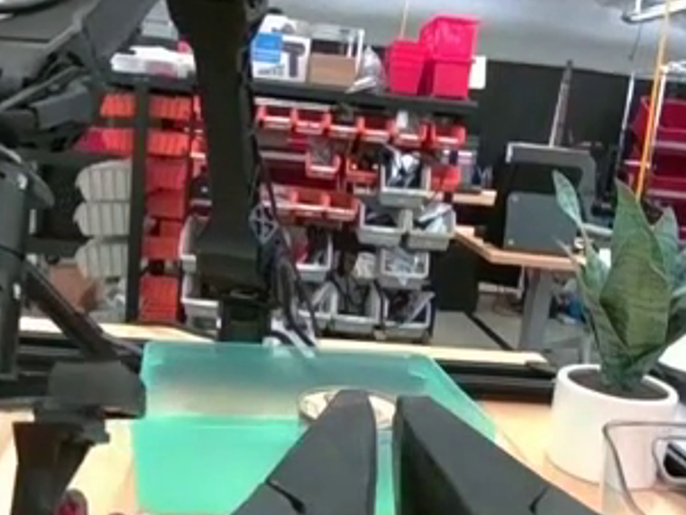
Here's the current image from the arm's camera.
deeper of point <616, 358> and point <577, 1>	Point <577, 1>.
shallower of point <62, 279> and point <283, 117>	Point <283, 117>.
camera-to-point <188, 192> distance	8.5 feet.
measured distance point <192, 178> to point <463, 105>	3.2 feet.
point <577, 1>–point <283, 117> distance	11.2 feet.
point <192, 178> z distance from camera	8.5 feet.
